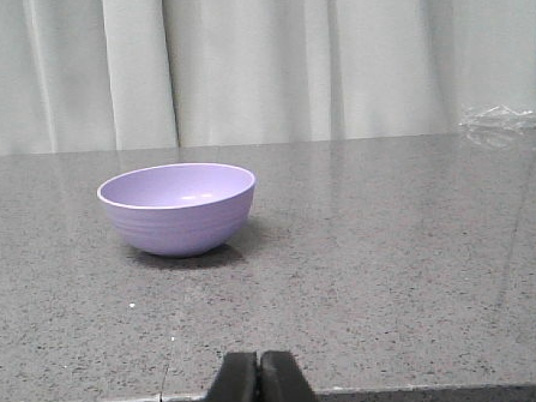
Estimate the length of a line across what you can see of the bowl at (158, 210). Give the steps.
Physical size ≈ 11.3 cm
Edges: (104, 210), (248, 210)
Size in pixels = 248 - 104 = 144 px
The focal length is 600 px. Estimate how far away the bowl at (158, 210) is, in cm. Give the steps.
Depth = focal length · physical size / size in pixels = 600 · 11.3 / 144 = 47.1 cm
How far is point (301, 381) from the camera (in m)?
0.10
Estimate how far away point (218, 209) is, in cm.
46.2
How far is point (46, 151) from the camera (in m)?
0.93
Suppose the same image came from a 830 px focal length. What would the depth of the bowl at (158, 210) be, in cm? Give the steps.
Depth = focal length · physical size / size in pixels = 830 · 11.3 / 144 = 65.1 cm
